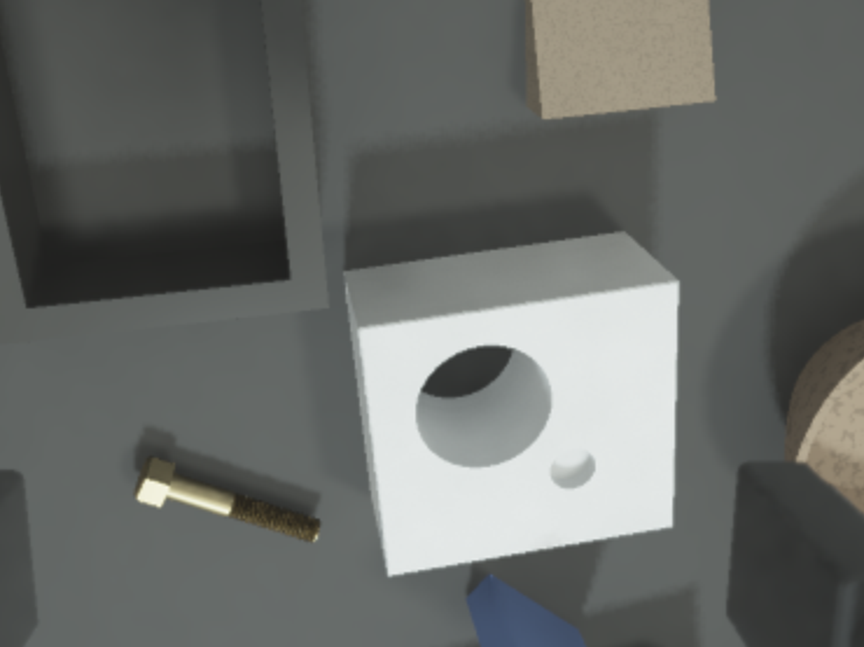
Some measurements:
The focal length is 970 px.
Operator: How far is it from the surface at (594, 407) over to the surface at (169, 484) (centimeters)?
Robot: 12.2
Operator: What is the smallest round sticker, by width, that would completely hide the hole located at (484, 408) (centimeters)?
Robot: 3.7
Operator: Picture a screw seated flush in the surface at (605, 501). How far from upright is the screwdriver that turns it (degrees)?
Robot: 0
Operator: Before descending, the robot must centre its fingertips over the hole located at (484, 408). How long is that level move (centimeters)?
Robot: 6.1
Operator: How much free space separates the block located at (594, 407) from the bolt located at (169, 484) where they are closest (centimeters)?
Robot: 1.7
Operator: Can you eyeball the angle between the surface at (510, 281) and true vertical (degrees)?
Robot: 0
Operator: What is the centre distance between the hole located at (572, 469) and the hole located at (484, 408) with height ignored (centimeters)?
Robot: 3.3
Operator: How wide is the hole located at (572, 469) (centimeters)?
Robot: 1.3
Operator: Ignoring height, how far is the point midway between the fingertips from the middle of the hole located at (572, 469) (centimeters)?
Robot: 9.4
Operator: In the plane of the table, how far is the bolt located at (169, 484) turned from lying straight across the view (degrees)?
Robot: 27
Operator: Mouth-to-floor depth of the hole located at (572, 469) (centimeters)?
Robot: 0.5
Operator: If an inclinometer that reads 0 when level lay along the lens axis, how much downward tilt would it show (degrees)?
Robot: 63
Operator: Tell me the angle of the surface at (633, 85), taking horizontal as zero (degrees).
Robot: 17
